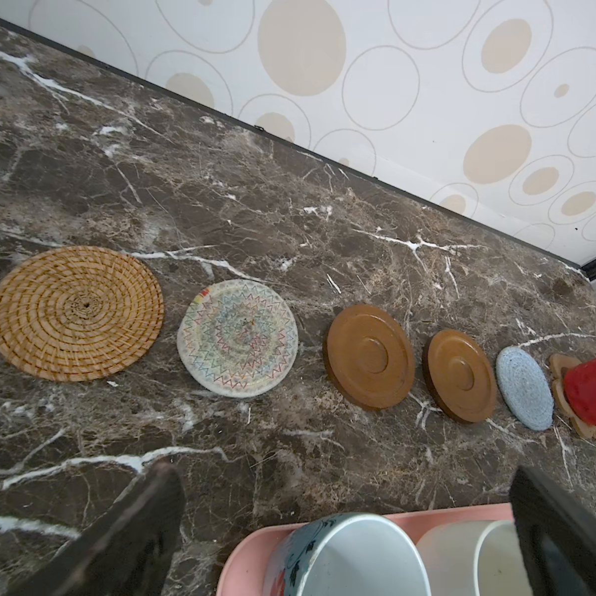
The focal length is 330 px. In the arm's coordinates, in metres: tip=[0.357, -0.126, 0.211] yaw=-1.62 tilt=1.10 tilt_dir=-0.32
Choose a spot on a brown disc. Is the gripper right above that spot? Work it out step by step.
Brown disc: pixel (369, 356)
Going straight down, the gripper lands at: (215, 515)
Error right in the picture ≈ 0.131 m
Error up in the picture ≈ 0.139 m
Picture right, in the arm's axes = (cos(yaw), sin(yaw)) = (cos(-1.62), sin(-1.62)) = (-0.049, -0.999)
Picture up, in the arm's axes = (-sin(yaw), cos(yaw)) = (0.999, -0.049)
Move = error right · picture right + error up · picture up = 0.131 · (-0.049, -0.999) + 0.139 · (0.999, -0.049) = (0.132, -0.138) m
Target = tip + move = (0.357, -0.126) + (0.132, -0.138) = (0.489, -0.264) m
Distance to move = √(0.132² + (-0.138)²) = 0.191 m
Lined up (within 0.02 m)? 0.191 ≥ 0.02, so no
